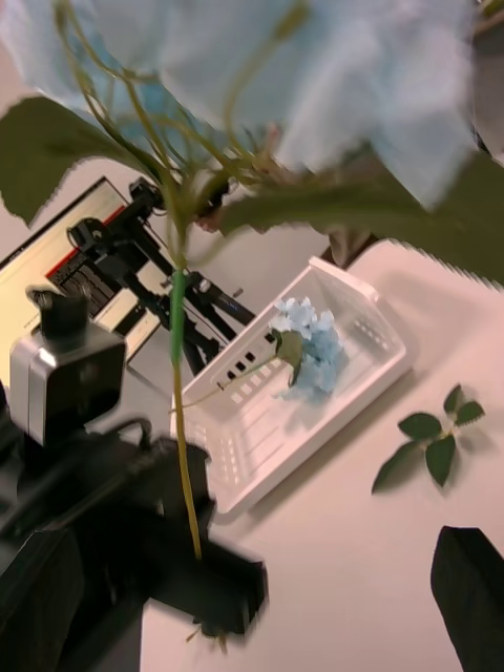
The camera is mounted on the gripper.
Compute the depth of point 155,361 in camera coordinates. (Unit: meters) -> Close to 2.171 m.
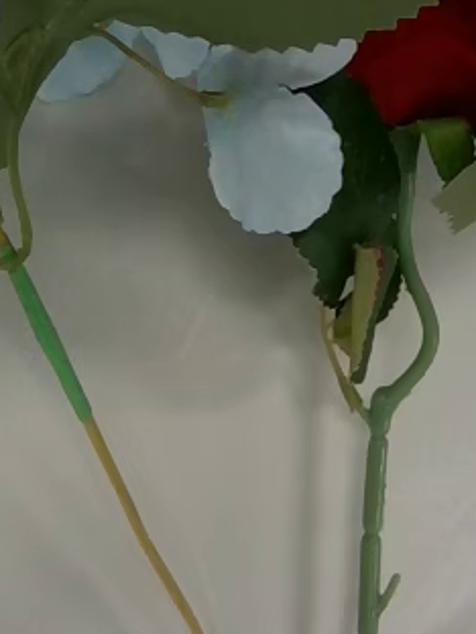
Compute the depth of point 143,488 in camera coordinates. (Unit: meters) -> Close to 0.232 m.
